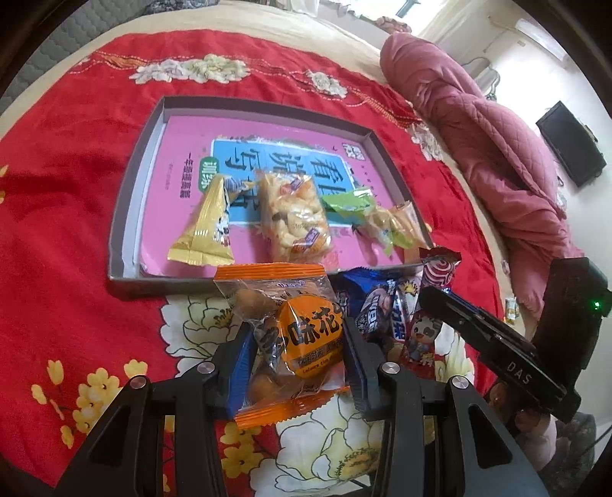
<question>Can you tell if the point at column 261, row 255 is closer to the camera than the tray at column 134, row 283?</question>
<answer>No</answer>
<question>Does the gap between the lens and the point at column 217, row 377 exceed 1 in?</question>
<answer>Yes</answer>
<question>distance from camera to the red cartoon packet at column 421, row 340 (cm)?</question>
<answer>16.0 cm</answer>
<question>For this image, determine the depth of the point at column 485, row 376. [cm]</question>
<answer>24.2 cm</answer>
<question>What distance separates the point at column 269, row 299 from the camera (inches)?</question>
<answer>4.2 in</answer>
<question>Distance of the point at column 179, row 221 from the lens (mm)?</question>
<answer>172 mm</answer>
